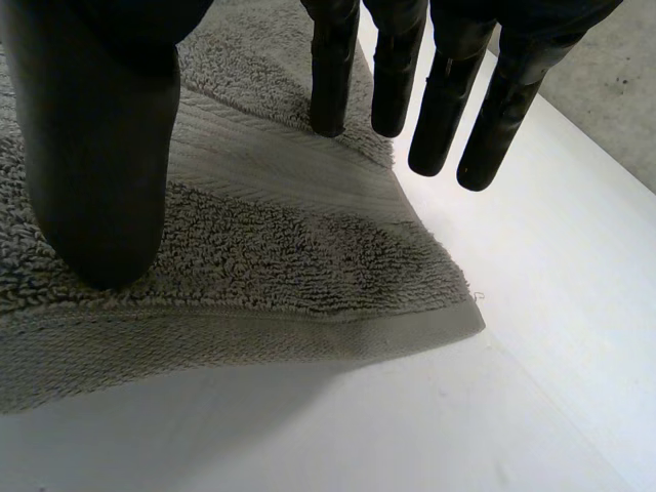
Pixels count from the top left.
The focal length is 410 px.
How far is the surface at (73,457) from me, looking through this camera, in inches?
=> ~3.7 in
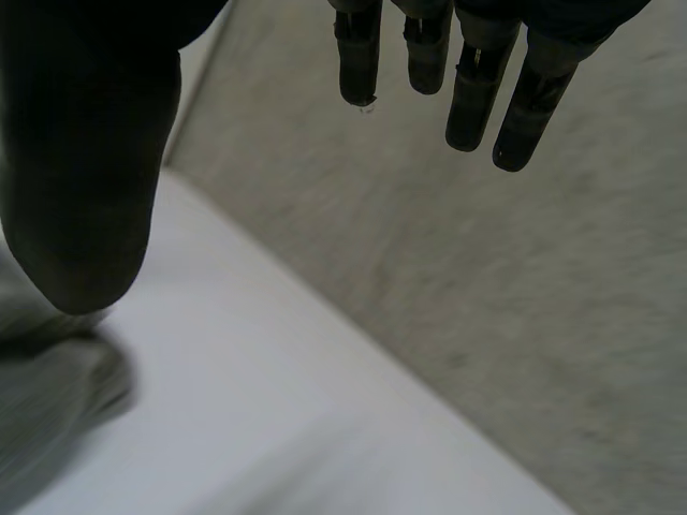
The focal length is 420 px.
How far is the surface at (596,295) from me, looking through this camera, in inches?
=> ~23.0 in
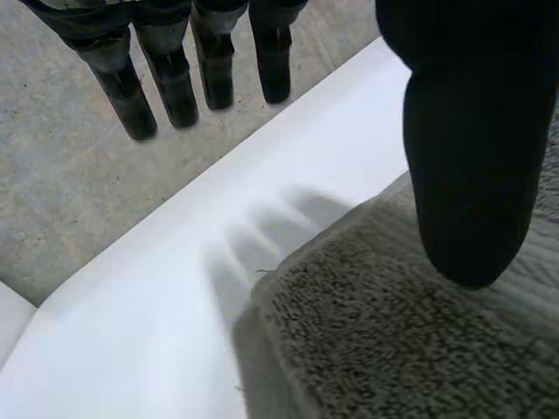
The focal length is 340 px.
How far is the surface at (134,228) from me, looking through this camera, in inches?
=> ~19.6 in
